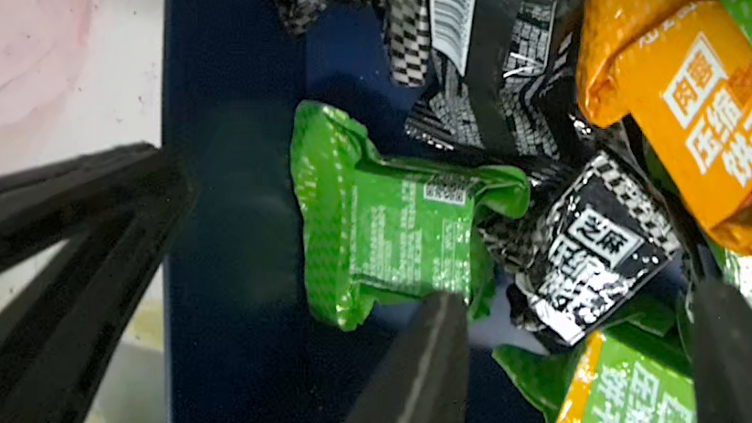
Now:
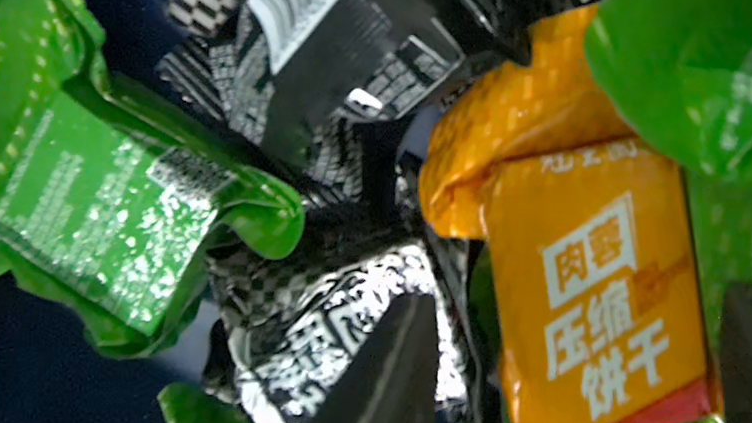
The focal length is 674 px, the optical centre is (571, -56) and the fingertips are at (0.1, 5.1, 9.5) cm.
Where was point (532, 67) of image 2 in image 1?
out of view
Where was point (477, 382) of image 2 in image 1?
[671, 214]
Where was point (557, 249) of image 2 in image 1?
[671, 89]
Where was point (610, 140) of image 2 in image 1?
[677, 8]
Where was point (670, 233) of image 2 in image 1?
[738, 44]
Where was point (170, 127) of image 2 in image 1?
[427, 166]
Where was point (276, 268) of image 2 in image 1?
[525, 224]
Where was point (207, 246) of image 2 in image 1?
[477, 223]
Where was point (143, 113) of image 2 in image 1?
[408, 164]
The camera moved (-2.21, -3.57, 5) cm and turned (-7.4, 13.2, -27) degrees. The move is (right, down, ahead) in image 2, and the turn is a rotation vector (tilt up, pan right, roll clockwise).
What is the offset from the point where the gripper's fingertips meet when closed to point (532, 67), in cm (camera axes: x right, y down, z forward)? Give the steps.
Same point in image 1: out of view, so can't triangulate
Estimated depth ~ 11.1 cm
Right of the camera = (x - centre x) * depth / focal length = (532 - 571) * 11.1 / 674 = -0.6 cm
Down from the camera = (y - centre y) * depth / focal length = (67 - (-56)) * 11.1 / 674 = 2.0 cm
From the fingertips = (right, down, depth) - fingertips = (-0.6, 2.0, 11.1) - (0.1, 5.1, 9.5) = (-0.7, -3.1, 1.6) cm
Would the fingertips close on that exact spot? no
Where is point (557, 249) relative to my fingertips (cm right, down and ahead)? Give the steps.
Same point in image 1: (671, 89)
Lens distortion: small
Corrected for the turn = (671, 89) rotated by (7.4, -13.2, 27) degrees = (465, -4)
Disparity in y = -4 - 249 = -253 px
Pixels from centre = -4 - (-56) = 52 px
Depth = (focal length * move down - pixels from centre * move ahead) / disparity = (674 * (-3.57) - 52 * 5) / (-253) = (-2406.18 - 260) / (-253) = -2666.18 / (-253) = 10.5 cm
Right of the camera ~ -0.2 cm
Down from the camera ~ 4.5 cm
From the fingertips = (right, down, depth) - fingertips = (-0.2, 4.5, 10.5) - (0.1, 5.1, 9.5) = (-0.3, -0.6, 1.0) cm
Would the fingertips close on that exact spot? maybe
